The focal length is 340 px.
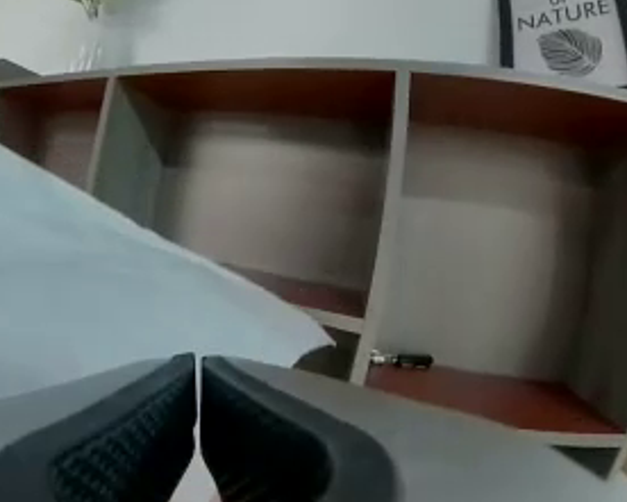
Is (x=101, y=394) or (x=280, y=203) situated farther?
(x=280, y=203)

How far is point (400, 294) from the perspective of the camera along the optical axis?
1.375 feet

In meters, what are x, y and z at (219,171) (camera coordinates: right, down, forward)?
(-0.124, -0.106, 0.445)

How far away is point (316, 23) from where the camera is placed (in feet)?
1.364

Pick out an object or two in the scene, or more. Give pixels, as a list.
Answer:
- paper (10, 260)

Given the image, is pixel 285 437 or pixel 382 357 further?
pixel 382 357

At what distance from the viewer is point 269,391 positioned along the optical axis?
8.9 cm

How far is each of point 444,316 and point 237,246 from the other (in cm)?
26.3

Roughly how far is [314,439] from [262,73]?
1.040 feet

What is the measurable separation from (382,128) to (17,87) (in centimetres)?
54.1

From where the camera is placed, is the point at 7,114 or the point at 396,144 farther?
the point at 7,114

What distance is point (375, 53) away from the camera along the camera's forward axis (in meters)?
0.409

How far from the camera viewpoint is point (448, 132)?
1.315 feet

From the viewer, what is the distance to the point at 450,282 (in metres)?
0.411

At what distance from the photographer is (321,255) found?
43.1cm

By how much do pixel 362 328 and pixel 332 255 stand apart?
14.9cm

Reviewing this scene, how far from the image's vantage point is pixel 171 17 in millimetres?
446

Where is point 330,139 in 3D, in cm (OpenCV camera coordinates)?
(2.5, -13.6, 42.2)
